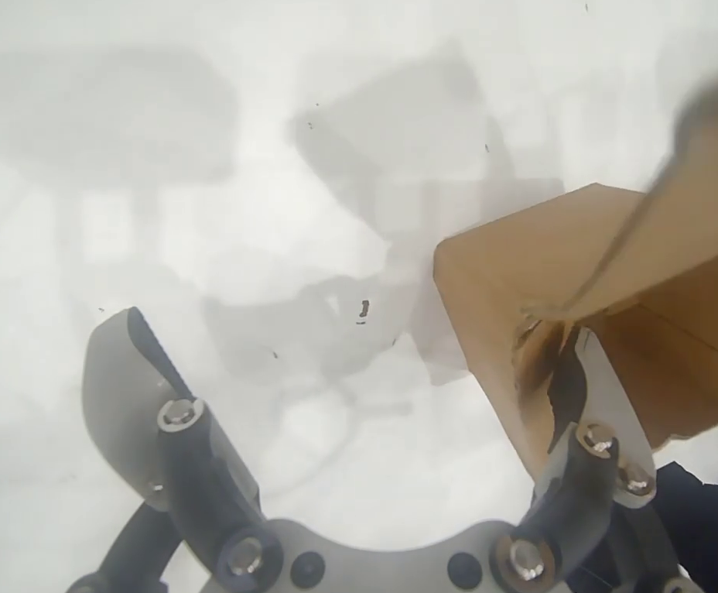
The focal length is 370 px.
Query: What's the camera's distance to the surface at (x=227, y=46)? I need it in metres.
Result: 0.13 metres
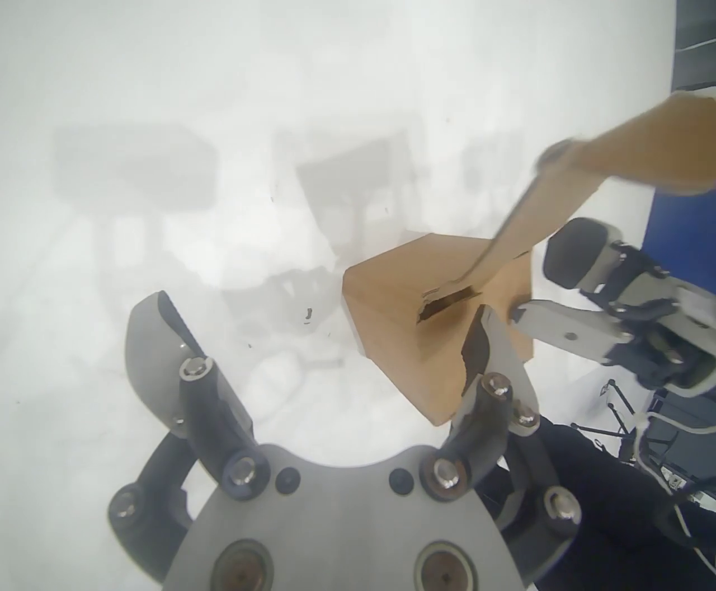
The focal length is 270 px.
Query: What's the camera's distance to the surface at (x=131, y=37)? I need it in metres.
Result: 0.11 metres
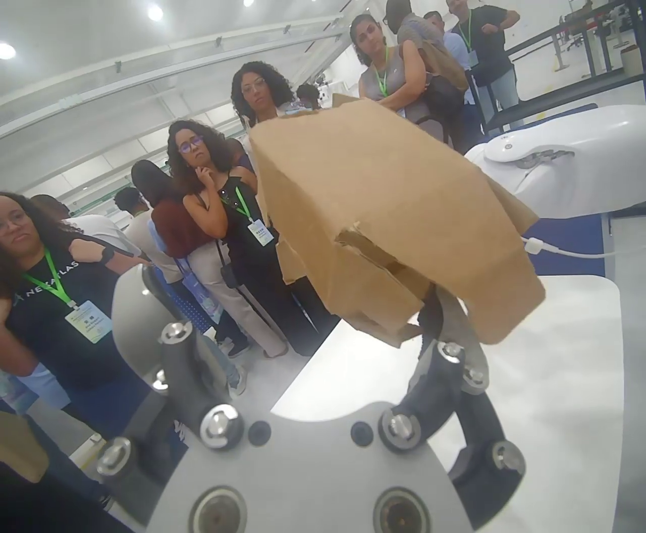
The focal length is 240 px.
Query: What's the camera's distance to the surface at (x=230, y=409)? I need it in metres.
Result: 0.06 metres
